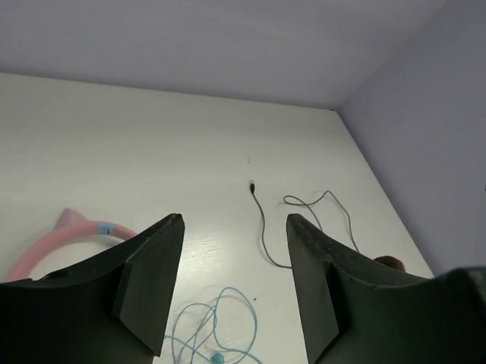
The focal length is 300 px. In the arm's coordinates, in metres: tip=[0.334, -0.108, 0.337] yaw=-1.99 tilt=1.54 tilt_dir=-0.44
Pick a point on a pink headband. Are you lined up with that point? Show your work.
Pink headband: pixel (71, 227)
Where the gripper would land if lowered vertically: (123, 333)
Gap right in the image ≈ -0.100 m
Gap up in the image ≈ 0.124 m
Image right, in the arm's axes = (cos(yaw), sin(yaw)) = (cos(-1.99), sin(-1.99)) = (-0.407, -0.913)
Image up, in the arm's axes = (-sin(yaw), cos(yaw)) = (0.913, -0.407)
Move = gap right × image right + gap up × image up = -0.100 × (-0.407, -0.913) + 0.124 × (0.913, -0.407) = (0.154, 0.041) m
Goal = tip + move = (0.334, -0.108) + (0.154, 0.041) = (0.488, -0.067) m
Distance to move = √(0.154² + 0.041²) = 0.159 m
Lined up (within 0.02 m)? 0.159 ≥ 0.02, so no
